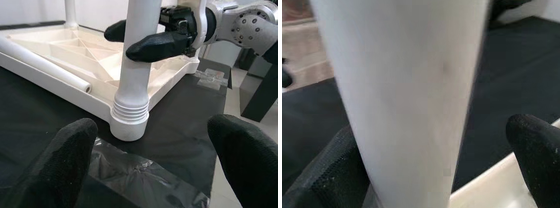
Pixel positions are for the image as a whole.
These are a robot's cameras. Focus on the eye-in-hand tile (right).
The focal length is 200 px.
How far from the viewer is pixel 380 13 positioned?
0.042m

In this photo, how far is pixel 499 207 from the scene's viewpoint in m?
0.211

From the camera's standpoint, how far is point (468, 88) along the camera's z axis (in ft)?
0.189

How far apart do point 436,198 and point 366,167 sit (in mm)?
29

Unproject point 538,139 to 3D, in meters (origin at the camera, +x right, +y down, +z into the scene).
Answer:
(0.044, 0.014, 0.072)

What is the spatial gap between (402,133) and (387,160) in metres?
0.012

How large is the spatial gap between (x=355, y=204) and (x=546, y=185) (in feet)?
0.219

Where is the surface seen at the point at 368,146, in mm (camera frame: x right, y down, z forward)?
(-16, 13, 62)

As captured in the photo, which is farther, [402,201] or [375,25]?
[402,201]

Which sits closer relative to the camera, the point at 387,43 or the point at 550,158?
the point at 387,43

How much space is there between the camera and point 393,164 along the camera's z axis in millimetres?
61

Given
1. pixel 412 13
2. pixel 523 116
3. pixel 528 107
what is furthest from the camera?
pixel 528 107

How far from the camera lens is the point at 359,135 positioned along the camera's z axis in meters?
0.061

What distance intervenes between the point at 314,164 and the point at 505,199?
217 mm

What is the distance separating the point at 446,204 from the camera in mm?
90

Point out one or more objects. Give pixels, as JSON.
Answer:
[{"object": "leg", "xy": [408, 100]}]

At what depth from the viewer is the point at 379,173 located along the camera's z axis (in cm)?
6.6

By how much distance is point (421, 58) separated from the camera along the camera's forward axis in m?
0.046
